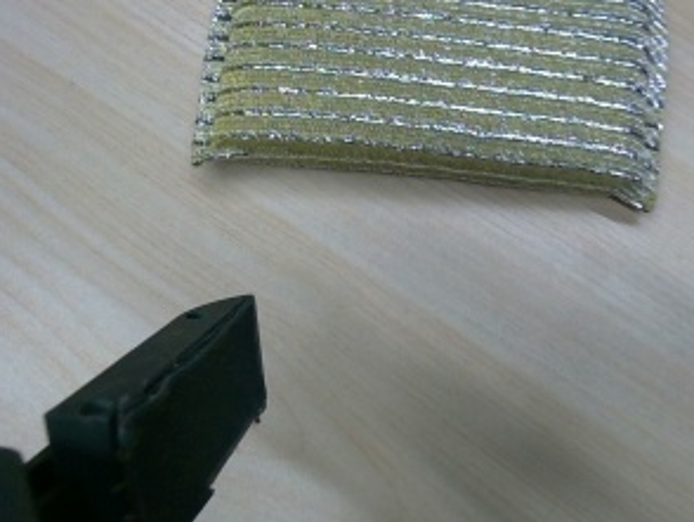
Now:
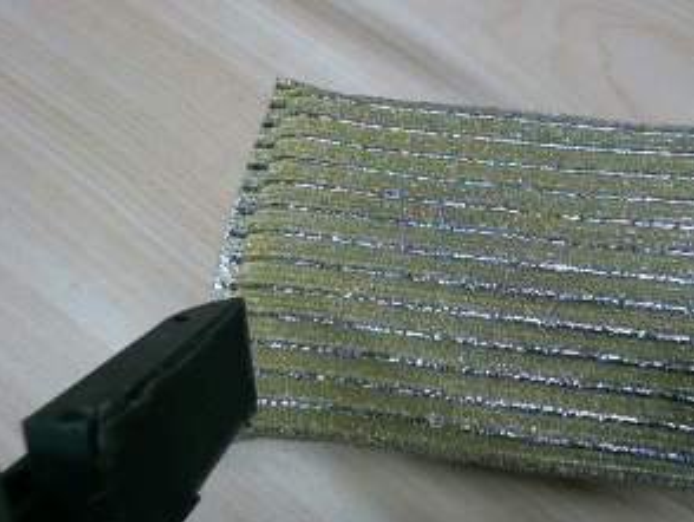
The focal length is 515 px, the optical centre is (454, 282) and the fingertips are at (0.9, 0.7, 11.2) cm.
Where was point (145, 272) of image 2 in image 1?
[141, 46]
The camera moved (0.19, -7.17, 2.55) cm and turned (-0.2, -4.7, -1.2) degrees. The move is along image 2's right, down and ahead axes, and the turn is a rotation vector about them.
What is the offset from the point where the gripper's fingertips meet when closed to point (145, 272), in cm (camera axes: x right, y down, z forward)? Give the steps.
Match in image 1: (141, 46)
Lens distortion: small
Corrected for the turn = (141, 46) rotated by (0.2, 4.7, 1.2) degrees = (200, 48)
Shift in y = 48 - 272 = -224 px
Pixels from centre = 48 - 282 = -234 px
Depth = (focal length × move down - pixels from centre × move ahead) / shift = (515 × (-7.17) - (-234) × 2.55) / (-224) = (-3692.55 - (-596.7)) / (-224) = -3095.85 / (-224) = 13.8 cm
Right of the camera = (x - centre x) × depth / focal length = (145 - 454) × 13.8 / 515 = -8.3 cm
Down from the camera = (y - centre y) × depth / focal length = (272 - 282) × 13.8 / 515 = -0.3 cm
From the fingertips = (right, down, depth) - fingertips = (-8.3, -0.3, 13.8) - (0.9, 0.7, 11.2) = (-9.2, -1.0, 2.6) cm
Between the fingers? no
